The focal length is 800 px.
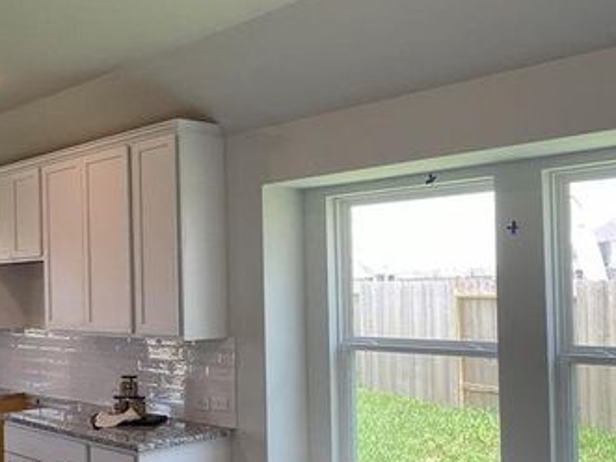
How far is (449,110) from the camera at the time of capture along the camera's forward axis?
3.41m

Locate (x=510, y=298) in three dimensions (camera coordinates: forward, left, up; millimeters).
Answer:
(3514, -799, -285)

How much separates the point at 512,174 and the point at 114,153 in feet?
6.38

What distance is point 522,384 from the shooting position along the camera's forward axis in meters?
3.48

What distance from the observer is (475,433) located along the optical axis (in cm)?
367

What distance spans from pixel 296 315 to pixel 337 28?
153 centimetres

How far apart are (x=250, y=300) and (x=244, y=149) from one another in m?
0.76

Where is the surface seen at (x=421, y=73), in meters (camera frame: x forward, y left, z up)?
(3.36, -0.42, 0.61)

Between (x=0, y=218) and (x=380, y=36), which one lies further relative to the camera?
(x=0, y=218)

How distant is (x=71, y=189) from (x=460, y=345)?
7.38 feet

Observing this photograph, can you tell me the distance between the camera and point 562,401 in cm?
343

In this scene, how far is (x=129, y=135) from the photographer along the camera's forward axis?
4074mm

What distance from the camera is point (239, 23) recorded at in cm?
330

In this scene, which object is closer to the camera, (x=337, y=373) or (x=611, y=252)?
(x=611, y=252)

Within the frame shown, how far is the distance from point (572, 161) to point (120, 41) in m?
1.89

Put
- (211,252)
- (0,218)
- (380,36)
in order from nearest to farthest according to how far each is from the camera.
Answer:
1. (380,36)
2. (211,252)
3. (0,218)

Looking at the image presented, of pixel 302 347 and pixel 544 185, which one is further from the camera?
pixel 302 347

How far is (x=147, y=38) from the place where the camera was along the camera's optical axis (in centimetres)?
341

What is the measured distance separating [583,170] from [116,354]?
9.15 ft

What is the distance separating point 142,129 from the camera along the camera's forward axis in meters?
4.01

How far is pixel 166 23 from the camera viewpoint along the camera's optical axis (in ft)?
10.6

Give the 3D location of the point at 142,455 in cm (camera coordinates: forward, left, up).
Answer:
(362, 77, -104)

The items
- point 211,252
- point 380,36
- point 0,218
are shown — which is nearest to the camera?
point 380,36
